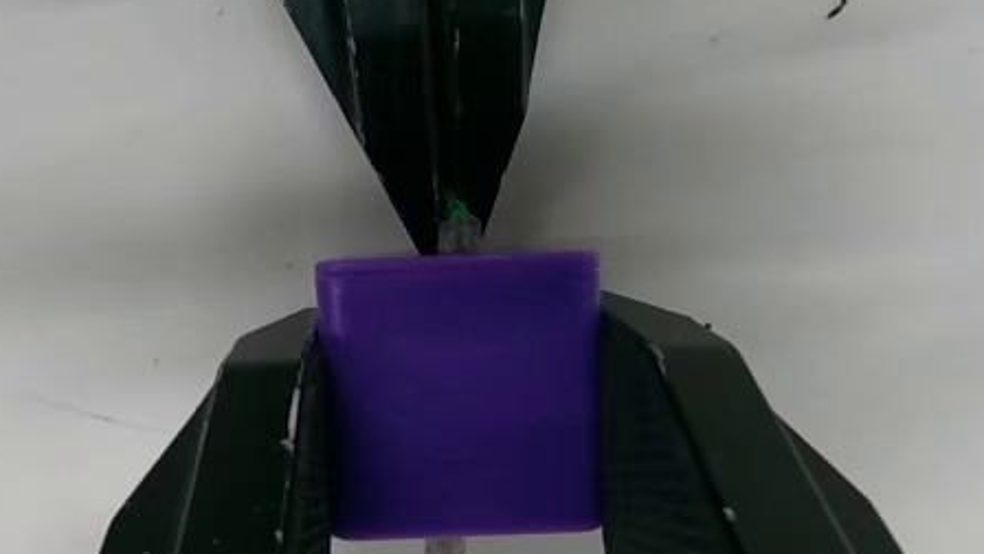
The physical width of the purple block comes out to 1.0 inches.
